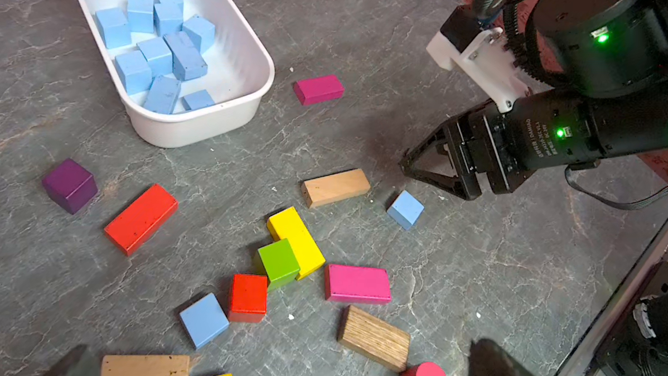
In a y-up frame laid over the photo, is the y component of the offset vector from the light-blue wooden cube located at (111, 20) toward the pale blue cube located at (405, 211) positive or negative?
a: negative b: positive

a

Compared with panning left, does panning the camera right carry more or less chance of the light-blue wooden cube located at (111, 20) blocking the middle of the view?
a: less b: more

a

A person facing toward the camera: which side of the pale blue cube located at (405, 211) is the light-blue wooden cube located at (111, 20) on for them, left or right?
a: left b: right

b

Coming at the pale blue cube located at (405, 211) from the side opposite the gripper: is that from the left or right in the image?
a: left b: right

b

